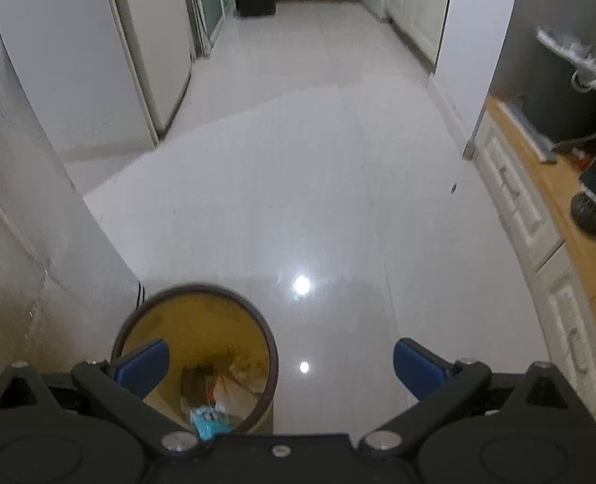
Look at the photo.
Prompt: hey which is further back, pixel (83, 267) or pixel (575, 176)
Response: Looking at pixel (83, 267) and pixel (575, 176), the one further back is pixel (575, 176).

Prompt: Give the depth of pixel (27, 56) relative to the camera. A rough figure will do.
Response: The estimated depth of pixel (27, 56) from the camera is 72 cm.

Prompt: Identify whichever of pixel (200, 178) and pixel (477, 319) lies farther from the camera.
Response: In this photo, of pixel (200, 178) and pixel (477, 319), the more distant one is pixel (200, 178).

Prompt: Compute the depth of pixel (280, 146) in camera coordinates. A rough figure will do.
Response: In camera coordinates, pixel (280, 146) has a depth of 109 cm.

